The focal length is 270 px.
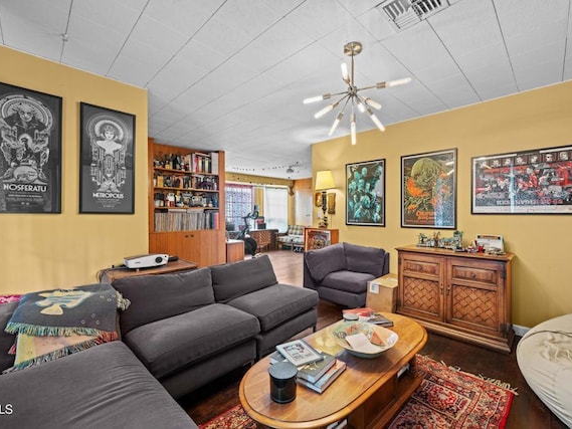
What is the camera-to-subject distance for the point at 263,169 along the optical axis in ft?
25.6

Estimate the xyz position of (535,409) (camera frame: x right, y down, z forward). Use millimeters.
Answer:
(1632, 1276, 1703)

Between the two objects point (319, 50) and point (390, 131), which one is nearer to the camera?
point (319, 50)

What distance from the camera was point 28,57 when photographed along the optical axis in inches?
86.6

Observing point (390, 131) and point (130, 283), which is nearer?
point (130, 283)

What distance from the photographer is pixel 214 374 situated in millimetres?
1874

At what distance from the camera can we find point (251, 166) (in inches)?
290

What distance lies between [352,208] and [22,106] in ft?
12.9

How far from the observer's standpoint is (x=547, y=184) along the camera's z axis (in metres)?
2.63

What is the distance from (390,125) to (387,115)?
0.37m

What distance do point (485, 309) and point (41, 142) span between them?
4.29 meters

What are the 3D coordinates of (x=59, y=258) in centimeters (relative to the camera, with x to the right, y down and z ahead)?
(-196, 38, 235)

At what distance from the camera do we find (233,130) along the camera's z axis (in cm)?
412

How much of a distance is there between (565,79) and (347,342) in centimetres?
320

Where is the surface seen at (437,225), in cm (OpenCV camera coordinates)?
(195, 14, 337)

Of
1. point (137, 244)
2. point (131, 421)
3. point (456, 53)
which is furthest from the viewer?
point (137, 244)

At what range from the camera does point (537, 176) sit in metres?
2.68

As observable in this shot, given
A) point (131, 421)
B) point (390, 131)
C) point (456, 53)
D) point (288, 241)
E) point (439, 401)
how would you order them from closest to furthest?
1. point (131, 421)
2. point (439, 401)
3. point (456, 53)
4. point (390, 131)
5. point (288, 241)

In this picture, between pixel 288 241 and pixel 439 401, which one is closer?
pixel 439 401

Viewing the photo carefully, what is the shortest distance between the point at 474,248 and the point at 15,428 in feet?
11.9

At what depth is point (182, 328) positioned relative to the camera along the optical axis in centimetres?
186

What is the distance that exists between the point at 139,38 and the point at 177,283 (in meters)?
1.93

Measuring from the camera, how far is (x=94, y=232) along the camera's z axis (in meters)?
2.52
